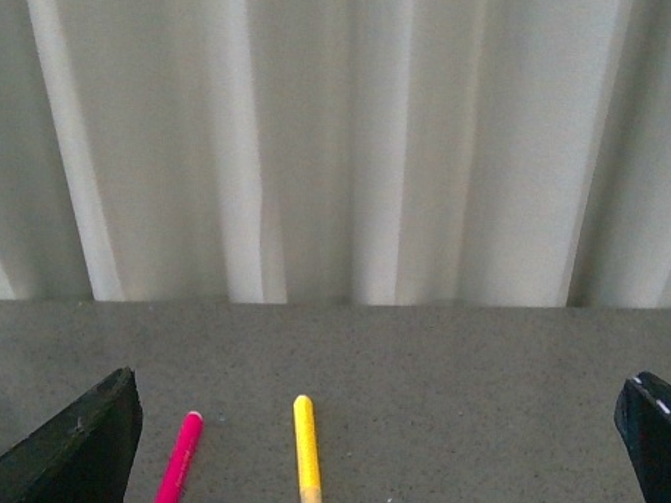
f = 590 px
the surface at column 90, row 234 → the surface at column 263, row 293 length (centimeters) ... 19
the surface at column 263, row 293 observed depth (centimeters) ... 64
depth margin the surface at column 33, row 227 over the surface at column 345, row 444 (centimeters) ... 18
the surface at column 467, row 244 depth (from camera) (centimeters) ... 65
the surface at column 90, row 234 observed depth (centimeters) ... 60
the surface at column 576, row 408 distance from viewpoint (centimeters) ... 51
